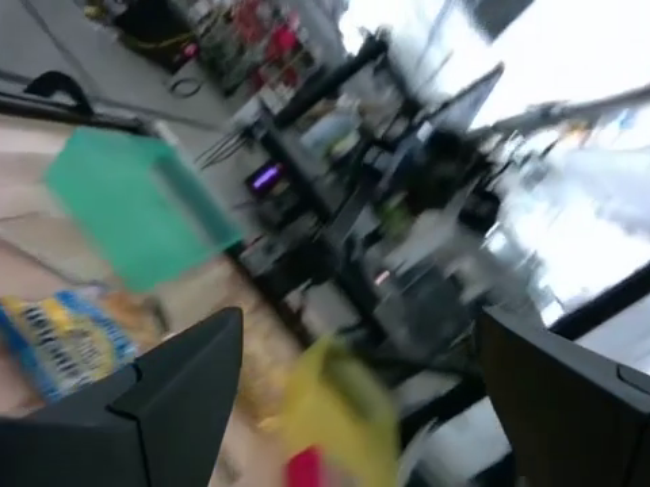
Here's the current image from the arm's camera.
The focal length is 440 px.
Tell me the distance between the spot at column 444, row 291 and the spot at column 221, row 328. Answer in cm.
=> About 224.4 cm.
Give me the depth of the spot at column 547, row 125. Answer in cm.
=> About 322.7 cm.
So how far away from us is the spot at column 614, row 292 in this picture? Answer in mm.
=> About 729 mm.
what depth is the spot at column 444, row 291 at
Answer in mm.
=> About 2233 mm.
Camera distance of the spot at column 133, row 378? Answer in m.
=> About 0.068 m.
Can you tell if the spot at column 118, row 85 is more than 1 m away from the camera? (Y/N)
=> Y.
